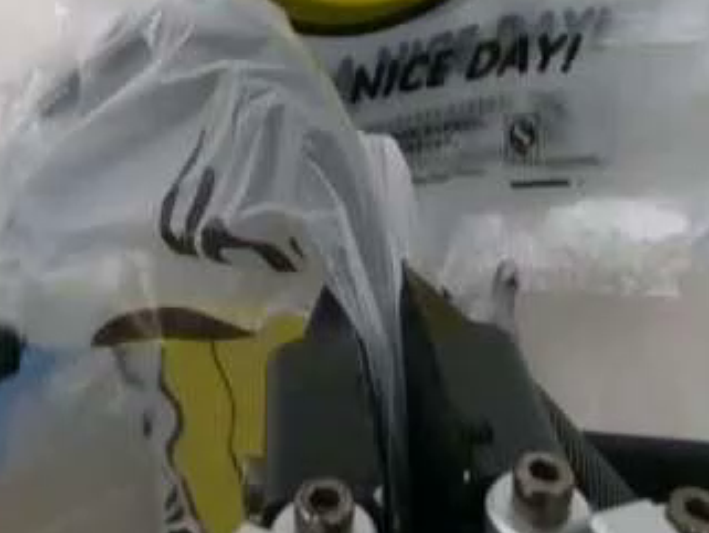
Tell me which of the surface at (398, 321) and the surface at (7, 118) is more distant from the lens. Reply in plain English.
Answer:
The surface at (7, 118) lies farther out.
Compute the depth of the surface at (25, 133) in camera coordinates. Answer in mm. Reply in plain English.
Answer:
180 mm.
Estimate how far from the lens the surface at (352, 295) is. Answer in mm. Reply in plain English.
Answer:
The surface at (352, 295) sits about 128 mm away.
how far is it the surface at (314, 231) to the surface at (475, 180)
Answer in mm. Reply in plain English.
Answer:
approx 276 mm
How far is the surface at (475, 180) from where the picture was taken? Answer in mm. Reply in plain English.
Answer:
Looks like 401 mm.
